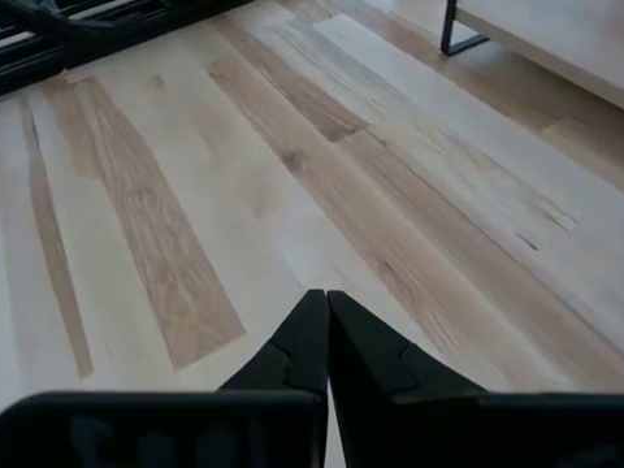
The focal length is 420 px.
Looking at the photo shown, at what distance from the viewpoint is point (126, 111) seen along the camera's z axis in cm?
40.5

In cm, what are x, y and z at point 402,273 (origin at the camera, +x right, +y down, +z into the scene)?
(5.6, 2.5, 26.8)

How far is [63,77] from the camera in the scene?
45.7 cm

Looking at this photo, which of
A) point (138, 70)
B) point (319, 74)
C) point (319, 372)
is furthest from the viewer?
point (138, 70)

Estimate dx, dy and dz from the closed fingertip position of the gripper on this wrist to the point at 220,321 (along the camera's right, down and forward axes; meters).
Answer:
(-0.061, 0.035, 0.148)

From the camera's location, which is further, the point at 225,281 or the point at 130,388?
the point at 225,281

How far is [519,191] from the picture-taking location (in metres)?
0.300

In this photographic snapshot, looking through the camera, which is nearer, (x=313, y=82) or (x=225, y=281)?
(x=225, y=281)

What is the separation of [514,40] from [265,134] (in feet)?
0.696

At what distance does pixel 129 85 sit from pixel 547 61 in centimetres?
38.6

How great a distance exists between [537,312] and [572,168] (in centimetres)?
12.6

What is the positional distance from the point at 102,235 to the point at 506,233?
0.935 ft

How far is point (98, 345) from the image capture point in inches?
9.98

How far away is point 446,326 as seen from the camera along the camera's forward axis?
24.3 cm

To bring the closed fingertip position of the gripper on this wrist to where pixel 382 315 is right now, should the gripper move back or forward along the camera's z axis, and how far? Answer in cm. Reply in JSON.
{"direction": "forward", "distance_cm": 14.2}

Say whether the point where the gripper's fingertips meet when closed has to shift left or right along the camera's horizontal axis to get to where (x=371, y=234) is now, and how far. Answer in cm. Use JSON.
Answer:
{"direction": "right", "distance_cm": 3.6}

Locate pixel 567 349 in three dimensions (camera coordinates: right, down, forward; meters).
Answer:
(0.135, 0.061, 0.230)

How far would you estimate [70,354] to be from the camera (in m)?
0.251

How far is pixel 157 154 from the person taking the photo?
0.361 meters

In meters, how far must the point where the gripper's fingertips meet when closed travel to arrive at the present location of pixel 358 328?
0.028

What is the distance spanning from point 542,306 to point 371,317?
199 mm

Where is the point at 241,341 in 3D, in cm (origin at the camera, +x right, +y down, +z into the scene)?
(-4.2, 6.4, 24.8)

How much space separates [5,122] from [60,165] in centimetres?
11.5

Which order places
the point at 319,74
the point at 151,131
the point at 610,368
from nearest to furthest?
the point at 610,368
the point at 151,131
the point at 319,74

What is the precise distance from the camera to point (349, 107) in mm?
378

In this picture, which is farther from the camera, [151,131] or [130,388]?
[151,131]

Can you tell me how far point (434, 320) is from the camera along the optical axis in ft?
0.809
